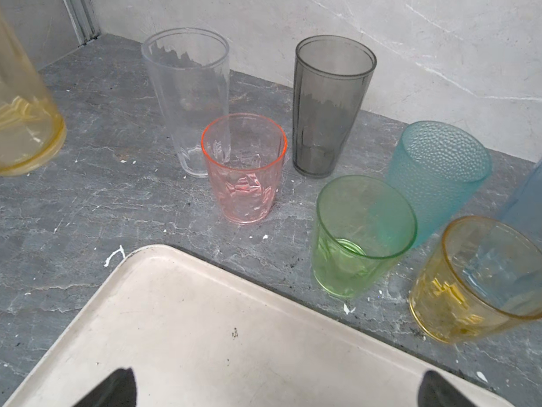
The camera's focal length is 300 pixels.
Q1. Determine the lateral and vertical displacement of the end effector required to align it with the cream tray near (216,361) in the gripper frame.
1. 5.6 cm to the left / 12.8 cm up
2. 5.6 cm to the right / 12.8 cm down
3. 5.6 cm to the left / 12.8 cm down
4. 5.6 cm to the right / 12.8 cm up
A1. 3

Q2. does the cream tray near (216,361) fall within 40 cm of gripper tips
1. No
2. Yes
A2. 2

